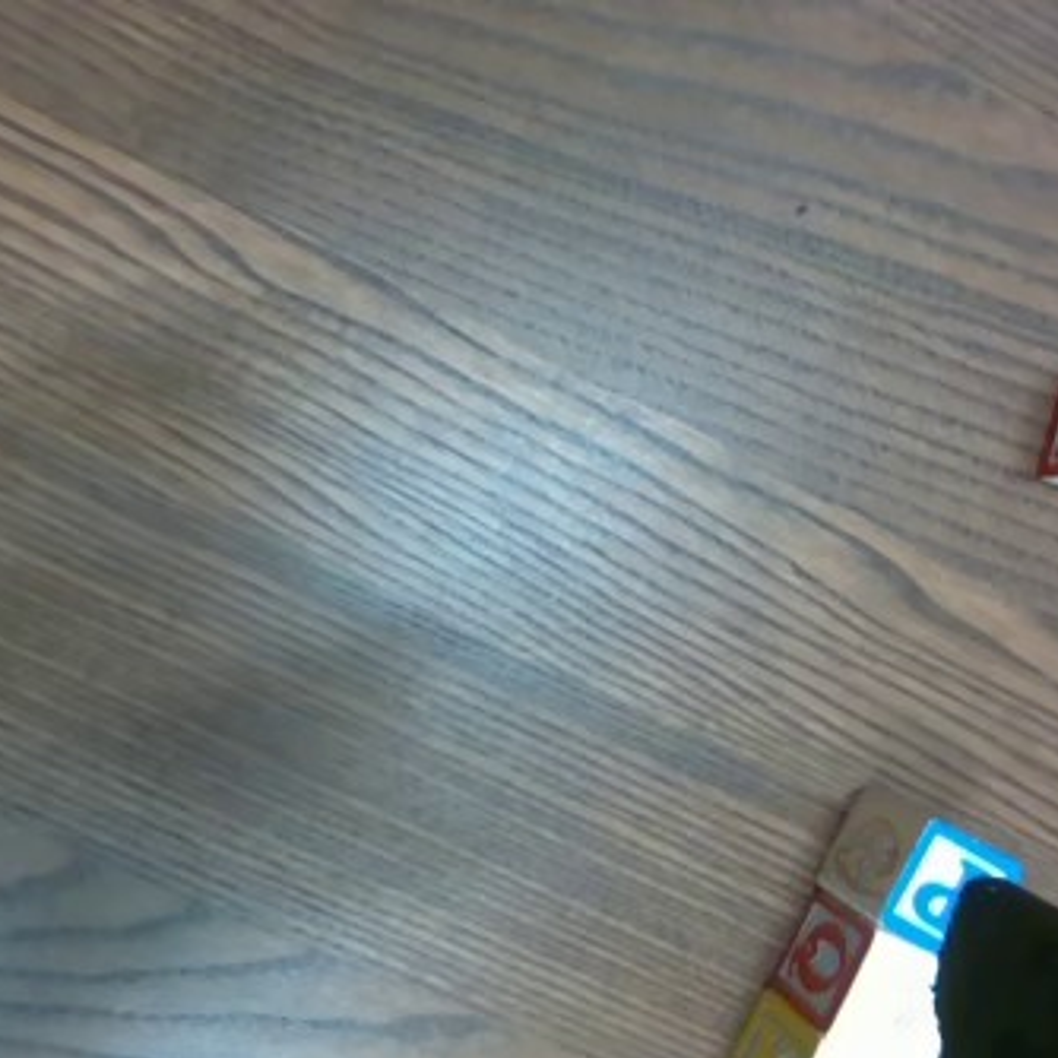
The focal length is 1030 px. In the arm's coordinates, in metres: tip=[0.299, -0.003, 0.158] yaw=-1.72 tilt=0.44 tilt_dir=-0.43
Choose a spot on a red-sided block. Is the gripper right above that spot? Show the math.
Red-sided block: pixel (831, 945)
Going straight down, the gripper lands at: (294, 684)
Offset right in the image ≈ 0.138 m
Offset up in the image ≈ -0.066 m
Image right, in the arm's axes = (cos(yaw), sin(yaw)) = (cos(-1.72), sin(-1.72)) = (-0.149, -0.989)
Image up, in the arm's axes = (-sin(yaw), cos(yaw)) = (0.989, -0.149)
Move = offset right × image right + offset up × image up = 0.138 × (-0.149, -0.989) + (-0.066) × (0.989, -0.149) = (-0.086, -0.127) m
Goal = tip + move = (0.299, -0.003) + (-0.086, -0.127) = (0.213, -0.130) m
Distance to move = √((-0.086)² + (-0.127)²) = 0.153 m
Lined up (within 0.02 m)? 0.153 ≥ 0.02, so no
